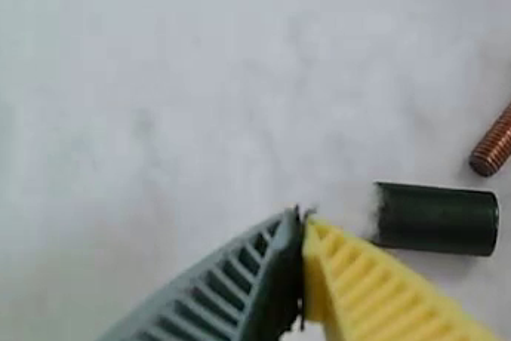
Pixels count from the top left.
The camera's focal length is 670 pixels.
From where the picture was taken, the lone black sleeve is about 0.177 metres away.
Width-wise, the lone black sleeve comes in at 0.017 metres.
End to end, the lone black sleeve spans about 0.033 metres.
